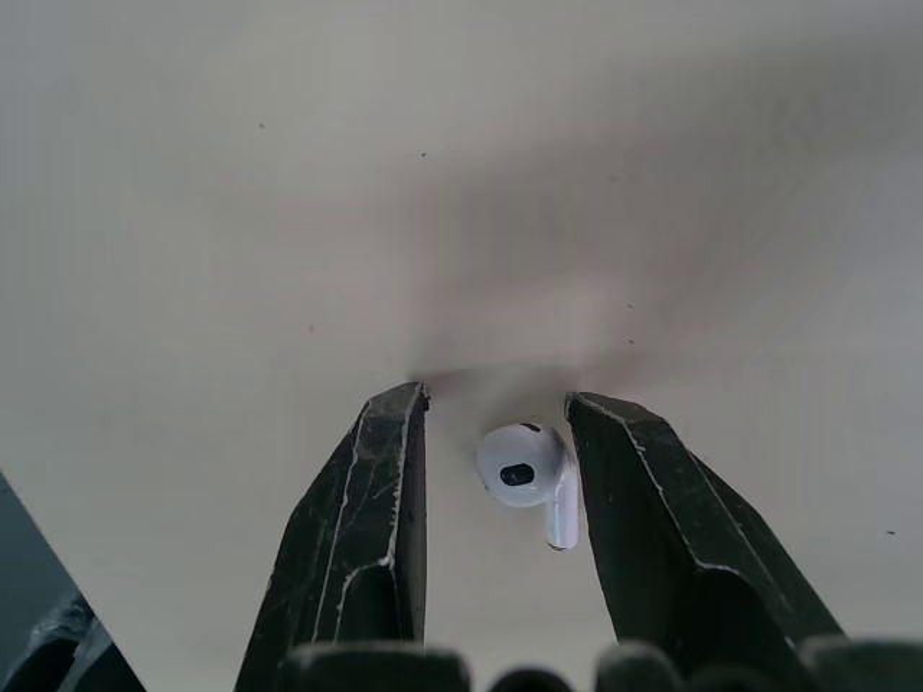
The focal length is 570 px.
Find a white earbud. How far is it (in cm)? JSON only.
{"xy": [527, 469], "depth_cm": 10.4}
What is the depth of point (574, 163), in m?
0.089
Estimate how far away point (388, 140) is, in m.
0.088
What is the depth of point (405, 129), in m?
0.087
